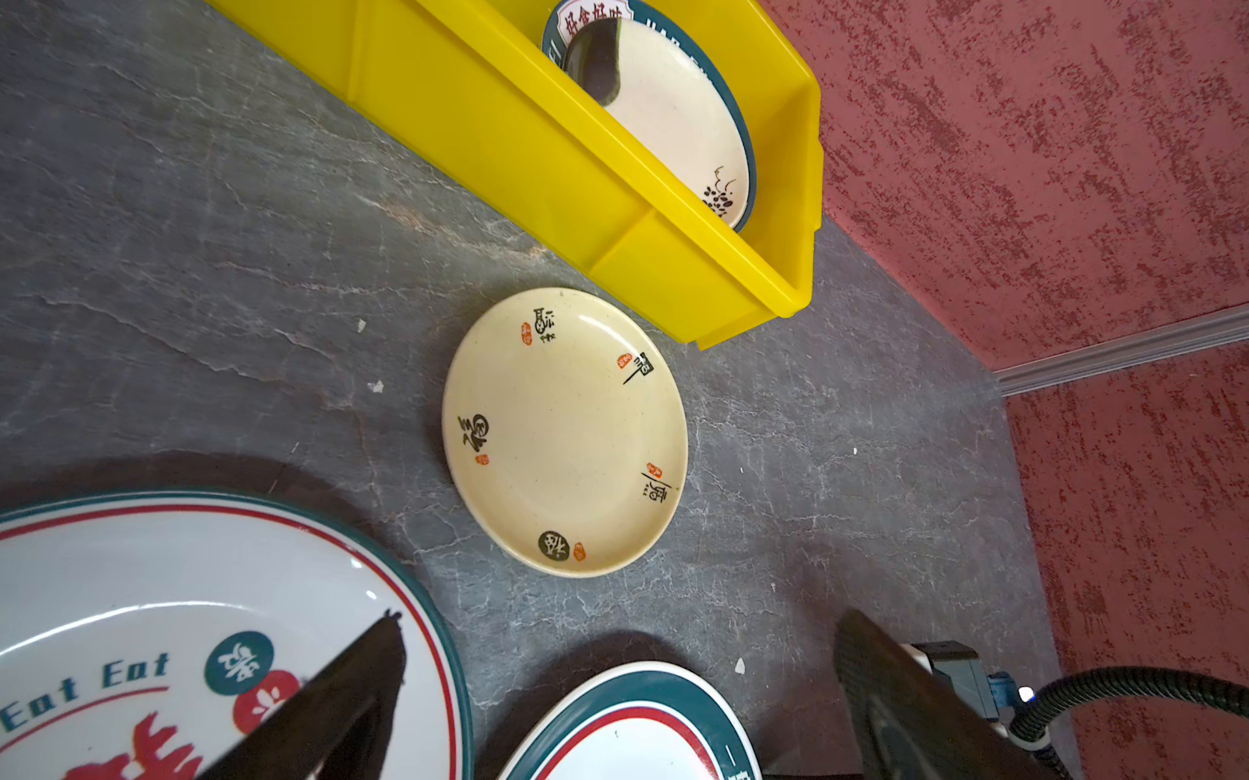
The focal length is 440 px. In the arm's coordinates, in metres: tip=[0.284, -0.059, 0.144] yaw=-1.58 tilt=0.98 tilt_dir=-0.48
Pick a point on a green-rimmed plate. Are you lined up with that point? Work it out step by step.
Green-rimmed plate: pixel (648, 724)
Going straight down, the gripper lands at: (448, 605)
Offset right in the picture ≈ 0.108 m
Offset up in the picture ≈ -0.058 m
Picture right, in the arm's axes = (cos(yaw), sin(yaw)) = (cos(-1.58), sin(-1.58)) = (-0.009, -1.000)
Picture up, in the arm's axes = (-sin(yaw), cos(yaw)) = (1.000, -0.009)
Move = offset right · picture right + offset up · picture up = 0.108 · (-0.009, -1.000) + (-0.058) · (1.000, -0.009) = (-0.059, -0.107) m
Goal = tip + move = (0.284, -0.059) + (-0.059, -0.107) = (0.225, -0.166) m
Distance to move = √((-0.059)² + (-0.107)²) = 0.122 m
Lined up (within 0.02 m)? 0.122 ≥ 0.02, so no
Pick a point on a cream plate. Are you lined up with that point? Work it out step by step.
Cream plate: pixel (566, 442)
Going straight down, the gripper lands at: (448, 605)
Offset right in the picture ≈ 0.054 m
Offset up in the picture ≈ 0.078 m
Picture right, in the arm's axes = (cos(yaw), sin(yaw)) = (cos(-1.58), sin(-1.58)) = (-0.009, -1.000)
Picture up, in the arm's axes = (-sin(yaw), cos(yaw)) = (1.000, -0.009)
Move = offset right · picture right + offset up · picture up = 0.054 · (-0.009, -1.000) + 0.078 · (1.000, -0.009) = (0.078, -0.055) m
Goal = tip + move = (0.284, -0.059) + (0.078, -0.055) = (0.362, -0.114) m
Distance to move = √(0.078² + (-0.055)²) = 0.095 m
Lined up (within 0.02 m)? 0.095 ≥ 0.02, so no
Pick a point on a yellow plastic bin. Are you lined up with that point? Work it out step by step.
Yellow plastic bin: pixel (444, 69)
Going straight down, the gripper lands at: (448, 605)
Offset right in the picture ≈ -0.047 m
Offset up in the picture ≈ 0.212 m
Picture right, in the arm's axes = (cos(yaw), sin(yaw)) = (cos(-1.58), sin(-1.58)) = (-0.009, -1.000)
Picture up, in the arm's axes = (-sin(yaw), cos(yaw)) = (1.000, -0.009)
Move = offset right · picture right + offset up · picture up = -0.047 · (-0.009, -1.000) + 0.212 · (1.000, -0.009) = (0.212, 0.045) m
Goal = tip + move = (0.284, -0.059) + (0.212, 0.045) = (0.496, -0.014) m
Distance to move = √(0.212² + 0.045²) = 0.217 m
Lined up (within 0.02 m)? 0.217 ≥ 0.02, so no
